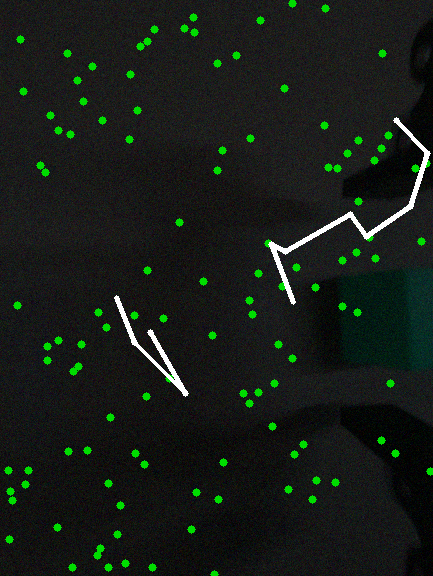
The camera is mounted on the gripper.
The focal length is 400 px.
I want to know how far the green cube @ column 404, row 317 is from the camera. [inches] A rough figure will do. 5 in
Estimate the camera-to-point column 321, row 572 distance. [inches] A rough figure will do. 6 in
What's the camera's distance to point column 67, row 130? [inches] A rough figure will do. 5 in
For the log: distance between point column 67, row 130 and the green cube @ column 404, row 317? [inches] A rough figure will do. 5 in
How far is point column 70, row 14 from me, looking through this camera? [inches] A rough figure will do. 5 in
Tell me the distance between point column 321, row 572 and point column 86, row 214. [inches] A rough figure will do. 6 in
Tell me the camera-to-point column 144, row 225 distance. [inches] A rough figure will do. 5 in
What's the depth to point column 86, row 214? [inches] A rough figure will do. 5 in
